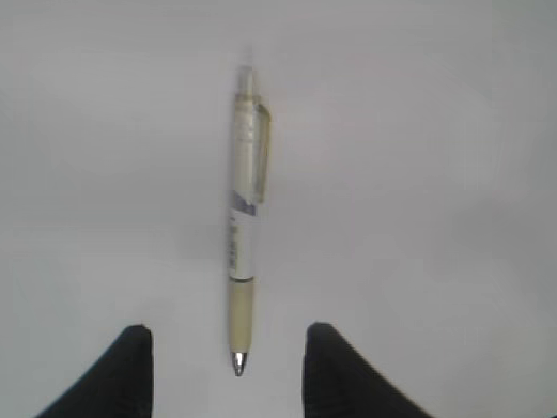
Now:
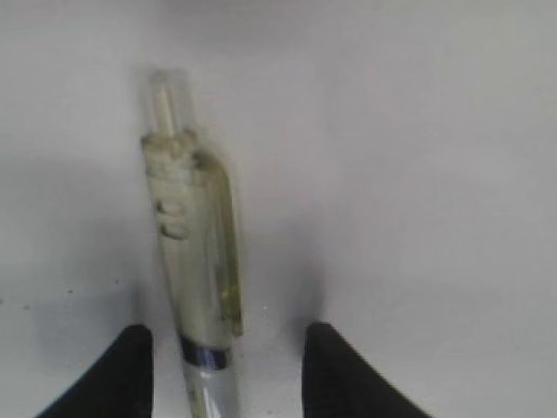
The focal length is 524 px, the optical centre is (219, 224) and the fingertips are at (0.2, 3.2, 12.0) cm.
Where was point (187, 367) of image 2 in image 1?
[233, 211]
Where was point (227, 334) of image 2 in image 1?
[256, 197]
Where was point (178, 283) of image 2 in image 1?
[239, 165]
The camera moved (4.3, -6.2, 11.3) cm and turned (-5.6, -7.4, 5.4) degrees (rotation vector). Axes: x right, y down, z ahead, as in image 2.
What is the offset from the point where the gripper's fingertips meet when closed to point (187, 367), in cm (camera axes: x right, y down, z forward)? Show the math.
Match in image 1: (233, 211)
Lens distortion: small
With the camera's turn undone = (233, 211) rotated by (5.6, 7.4, -5.4) degrees = (298, 154)
Shift in y = 154 - 367 = -213 px
Pixels from centre = 154 - 224 = -70 px
Depth = (focal length × move down - pixels from centre × move ahead) / shift = (524 × (-6.2) - (-70) × 11.3) / (-213) = (-3248.8 - (-791)) / (-213) = -2457.8 / (-213) = 11.5 cm
Right of the camera = (x - centre x) × depth / focal length = (187 - 219) × 11.5 / 524 = -0.7 cm
Down from the camera = (y - centre y) × depth / focal length = (367 - 224) × 11.5 / 524 = 3.1 cm
Offset = (right, down, depth) - fingertips = (-0.7, 3.1, 11.5) - (0.2, 3.2, 12.0) = (-0.9, -0.1, -0.5) cm
Between the fingers? yes
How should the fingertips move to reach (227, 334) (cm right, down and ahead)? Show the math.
Match in image 1: (256, 197)
Lens distortion: small
With the camera's turn undone = (256, 197) rotated by (5.6, 7.4, -5.4) degrees = (320, 138)
Shift in y = 138 - 334 = -196 px
Pixels from centre = 138 - 224 = -86 px
Depth = (focal length × move down - pixels from centre × move ahead) / shift = (524 × (-6.2) - (-86) × 11.3) / (-196) = (-3248.8 - (-971.8)) / (-196) = -2277 / (-196) = 11.6 cm
Right of the camera = (x - centre x) × depth / focal length = (227 - 219) × 11.6 / 524 = 0.2 cm
Down from the camera = (y - centre y) × depth / focal length = (334 - 224) × 11.6 / 524 = 2.4 cm
Offset = (right, down, depth) - fingertips = (0.2, 2.4, 11.6) - (0.2, 3.2, 12.0) = (0.0, -0.8, -0.4) cm
Between the fingers? yes
